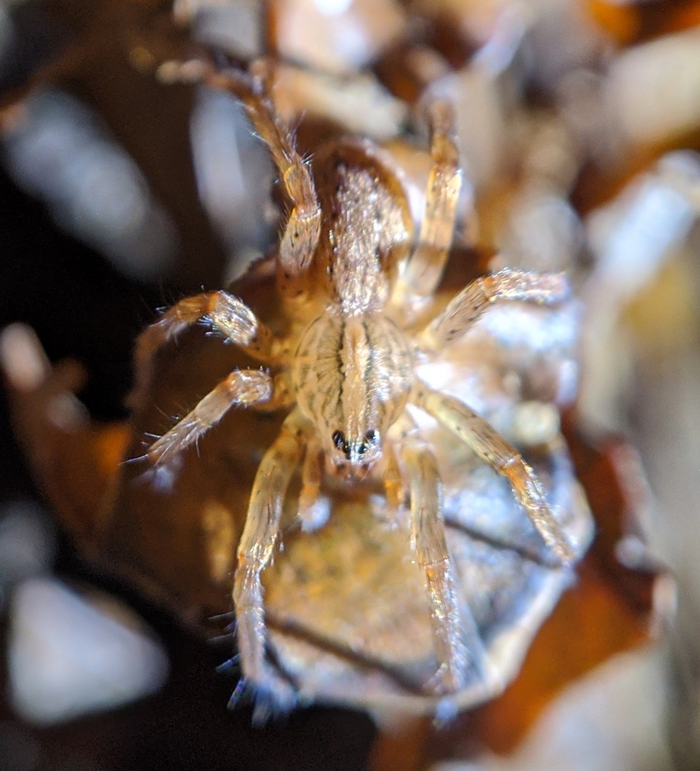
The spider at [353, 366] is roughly 1.1 cm across.
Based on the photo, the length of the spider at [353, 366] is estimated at 1.6 cm.
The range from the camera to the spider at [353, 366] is 2.5 cm.
